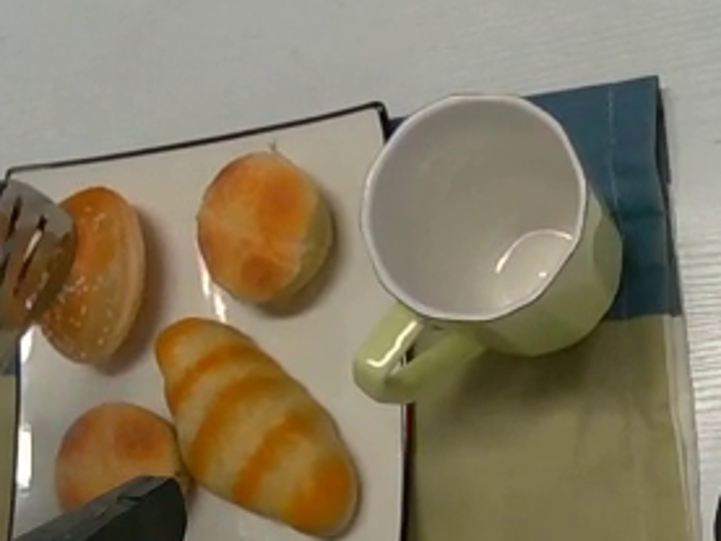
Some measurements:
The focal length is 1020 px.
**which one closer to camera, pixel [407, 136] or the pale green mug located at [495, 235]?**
pixel [407, 136]

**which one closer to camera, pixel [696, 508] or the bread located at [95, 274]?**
pixel [696, 508]

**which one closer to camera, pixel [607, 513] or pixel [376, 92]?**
pixel [607, 513]

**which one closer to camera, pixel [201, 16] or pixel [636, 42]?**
pixel [636, 42]

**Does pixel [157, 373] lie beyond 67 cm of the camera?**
No

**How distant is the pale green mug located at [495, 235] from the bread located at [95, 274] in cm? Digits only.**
19.3

